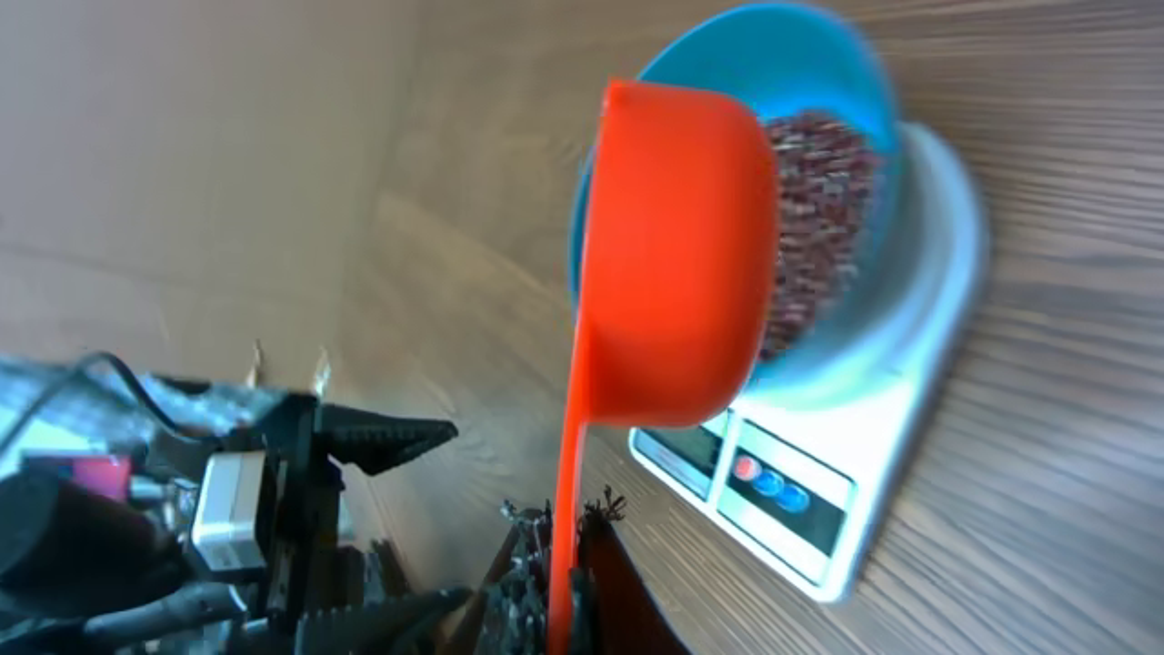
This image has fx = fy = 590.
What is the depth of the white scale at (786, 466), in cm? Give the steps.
Real span ≈ 18.3 cm
Edges: (724, 528), (986, 234)
Span in pixels = √((986 − 724)² + (528 − 234)²) = 394 px
Depth = focal length × real span ÷ span in pixels = 590 × 18.3 ÷ 394 = 27.4 cm
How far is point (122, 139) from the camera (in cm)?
75.2
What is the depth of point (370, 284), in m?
0.886
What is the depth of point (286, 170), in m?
0.863
